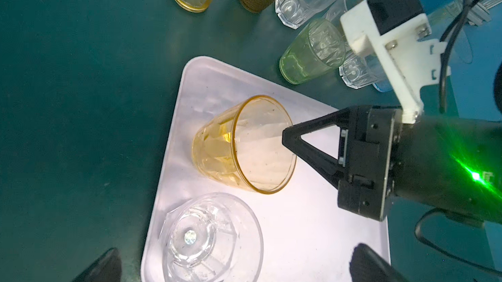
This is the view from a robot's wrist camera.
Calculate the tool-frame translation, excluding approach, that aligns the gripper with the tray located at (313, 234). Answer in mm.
right by 113, then down by 187
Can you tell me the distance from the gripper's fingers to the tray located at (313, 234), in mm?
271
